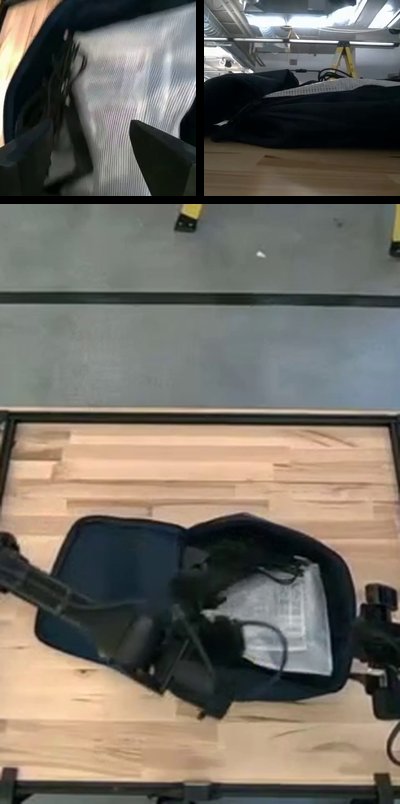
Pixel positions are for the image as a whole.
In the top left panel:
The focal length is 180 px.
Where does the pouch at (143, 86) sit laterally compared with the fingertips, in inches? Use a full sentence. In the left-right direction, the pouch at (143, 86) is displaced from the claw by 3 inches right.
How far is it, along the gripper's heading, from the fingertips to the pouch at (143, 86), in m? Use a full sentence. Depth-wise, along the approach, the pouch at (143, 86) lies in front of the fingers by 0.13 meters.
